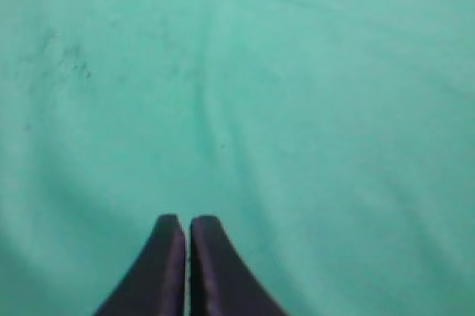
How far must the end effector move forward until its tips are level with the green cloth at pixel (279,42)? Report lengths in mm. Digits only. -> 258
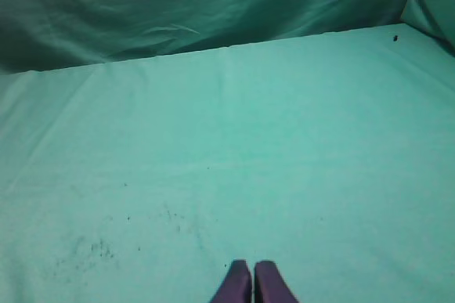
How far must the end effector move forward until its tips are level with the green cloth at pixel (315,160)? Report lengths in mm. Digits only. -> 254
